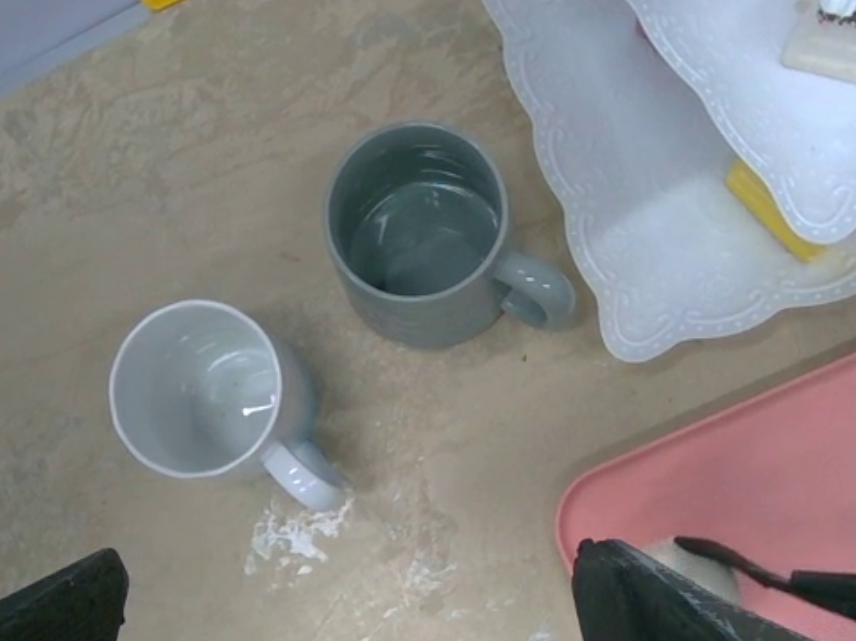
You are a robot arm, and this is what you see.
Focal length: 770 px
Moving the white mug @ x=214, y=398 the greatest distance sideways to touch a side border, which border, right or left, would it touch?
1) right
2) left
1

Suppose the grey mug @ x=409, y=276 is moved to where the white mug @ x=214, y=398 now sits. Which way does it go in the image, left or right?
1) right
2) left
2

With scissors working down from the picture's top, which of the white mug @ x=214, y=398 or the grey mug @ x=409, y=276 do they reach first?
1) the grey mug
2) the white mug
1

